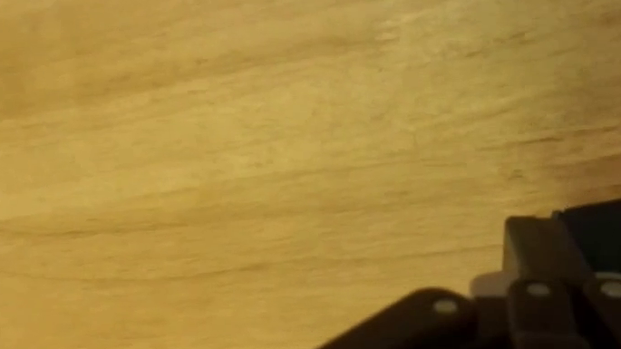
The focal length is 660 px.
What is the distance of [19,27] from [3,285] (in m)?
0.106

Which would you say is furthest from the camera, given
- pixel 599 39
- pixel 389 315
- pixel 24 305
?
pixel 24 305

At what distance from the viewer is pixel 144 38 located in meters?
0.240

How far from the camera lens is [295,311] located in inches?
9.19

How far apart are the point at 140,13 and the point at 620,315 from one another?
18.8 centimetres

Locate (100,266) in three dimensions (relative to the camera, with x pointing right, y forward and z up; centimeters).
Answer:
(-7.9, 26.9, -3.6)

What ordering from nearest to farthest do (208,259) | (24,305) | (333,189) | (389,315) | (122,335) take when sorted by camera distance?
1. (389,315)
2. (333,189)
3. (208,259)
4. (122,335)
5. (24,305)

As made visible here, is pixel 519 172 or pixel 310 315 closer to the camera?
pixel 519 172

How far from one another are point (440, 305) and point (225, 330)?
14.6 cm

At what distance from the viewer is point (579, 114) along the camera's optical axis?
0.179 m

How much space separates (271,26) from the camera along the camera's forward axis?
218mm

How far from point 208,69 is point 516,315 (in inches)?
5.86

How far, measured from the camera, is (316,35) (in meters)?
0.211

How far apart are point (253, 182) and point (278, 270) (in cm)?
3.2

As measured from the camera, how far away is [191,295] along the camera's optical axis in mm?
252

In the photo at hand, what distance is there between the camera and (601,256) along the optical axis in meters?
0.164

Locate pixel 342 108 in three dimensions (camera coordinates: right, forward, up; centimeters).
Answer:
(1.0, 21.2, 2.1)

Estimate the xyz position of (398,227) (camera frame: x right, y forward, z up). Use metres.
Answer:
(0.028, 0.210, -0.017)

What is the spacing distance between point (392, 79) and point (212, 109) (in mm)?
66

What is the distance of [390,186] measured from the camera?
0.209 metres

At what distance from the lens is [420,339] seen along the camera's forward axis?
108 millimetres

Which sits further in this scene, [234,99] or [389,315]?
[234,99]
